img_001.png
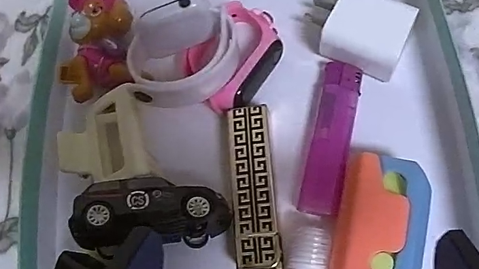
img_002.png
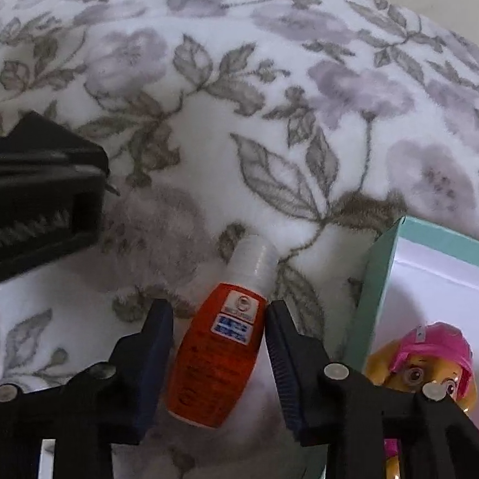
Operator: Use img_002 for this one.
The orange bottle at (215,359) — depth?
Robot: 10.1 cm.
